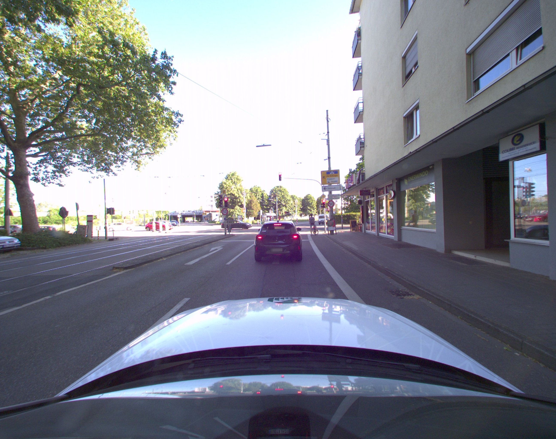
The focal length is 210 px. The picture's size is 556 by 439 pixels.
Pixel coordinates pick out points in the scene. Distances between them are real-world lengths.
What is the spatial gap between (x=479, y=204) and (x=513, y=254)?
2715 millimetres

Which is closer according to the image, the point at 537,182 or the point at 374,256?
the point at 537,182

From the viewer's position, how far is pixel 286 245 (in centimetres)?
707

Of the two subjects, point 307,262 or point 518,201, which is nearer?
point 518,201

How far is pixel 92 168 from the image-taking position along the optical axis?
66.9 feet

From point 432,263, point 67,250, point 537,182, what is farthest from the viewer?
point 67,250

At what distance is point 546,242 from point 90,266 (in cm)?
1202

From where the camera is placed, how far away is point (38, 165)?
17.4m

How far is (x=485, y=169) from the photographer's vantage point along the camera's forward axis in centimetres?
710

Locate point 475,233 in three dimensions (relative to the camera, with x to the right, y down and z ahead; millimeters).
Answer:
(6478, 493, 6952)

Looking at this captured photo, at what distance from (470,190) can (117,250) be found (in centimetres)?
1567

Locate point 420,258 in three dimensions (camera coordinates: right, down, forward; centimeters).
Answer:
(432, 123, 647)

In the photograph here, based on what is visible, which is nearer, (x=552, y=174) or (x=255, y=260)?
(x=552, y=174)

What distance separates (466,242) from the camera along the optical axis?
6.97 metres

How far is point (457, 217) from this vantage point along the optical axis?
700 cm

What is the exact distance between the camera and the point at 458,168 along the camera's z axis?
699 cm

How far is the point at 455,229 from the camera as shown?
7008 millimetres

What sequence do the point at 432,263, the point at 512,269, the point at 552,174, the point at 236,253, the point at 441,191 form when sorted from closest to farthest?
1. the point at 552,174
2. the point at 512,269
3. the point at 432,263
4. the point at 441,191
5. the point at 236,253

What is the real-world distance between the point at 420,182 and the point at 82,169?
31.3 m

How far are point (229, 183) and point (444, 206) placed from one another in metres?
55.3

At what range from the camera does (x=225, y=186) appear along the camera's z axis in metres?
56.9

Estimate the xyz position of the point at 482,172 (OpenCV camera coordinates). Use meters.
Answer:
(6.88, -1.56, 7.12)

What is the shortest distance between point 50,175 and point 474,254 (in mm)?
28419
